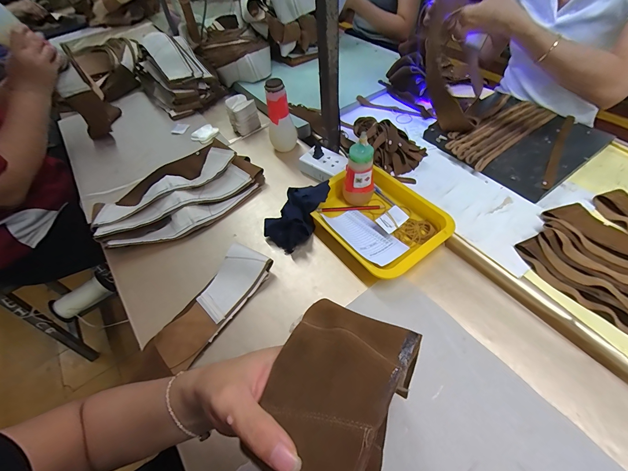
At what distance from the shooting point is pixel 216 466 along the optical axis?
35.4 centimetres

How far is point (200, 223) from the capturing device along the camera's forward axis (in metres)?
0.597

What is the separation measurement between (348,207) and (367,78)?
2.359ft

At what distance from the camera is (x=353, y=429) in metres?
0.169

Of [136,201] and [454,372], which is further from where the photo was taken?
[136,201]

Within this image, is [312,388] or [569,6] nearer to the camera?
[312,388]

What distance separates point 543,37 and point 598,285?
1.417ft

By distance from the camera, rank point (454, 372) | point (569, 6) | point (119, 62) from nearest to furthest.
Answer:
1. point (454, 372)
2. point (569, 6)
3. point (119, 62)

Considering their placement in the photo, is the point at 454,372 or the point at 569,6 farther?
the point at 569,6

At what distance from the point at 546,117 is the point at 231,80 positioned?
35.67 inches

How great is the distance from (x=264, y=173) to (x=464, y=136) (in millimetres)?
486

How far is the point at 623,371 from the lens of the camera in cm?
39.7

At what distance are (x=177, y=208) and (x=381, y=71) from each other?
0.910 metres

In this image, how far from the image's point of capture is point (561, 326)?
436mm

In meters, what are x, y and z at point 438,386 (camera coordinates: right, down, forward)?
(0.176, 0.213, 0.400)

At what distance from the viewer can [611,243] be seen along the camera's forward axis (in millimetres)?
488

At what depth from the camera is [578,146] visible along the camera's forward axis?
62.7 centimetres

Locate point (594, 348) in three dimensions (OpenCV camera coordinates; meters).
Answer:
(0.410, 0.165, 0.415)

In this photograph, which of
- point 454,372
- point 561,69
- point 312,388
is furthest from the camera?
point 561,69

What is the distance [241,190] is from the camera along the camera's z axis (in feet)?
2.121

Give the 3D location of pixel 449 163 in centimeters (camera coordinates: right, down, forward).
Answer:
(31.8, -17.0, 66.6)

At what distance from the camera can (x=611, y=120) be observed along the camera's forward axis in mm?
1737

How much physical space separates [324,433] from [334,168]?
1.796 feet
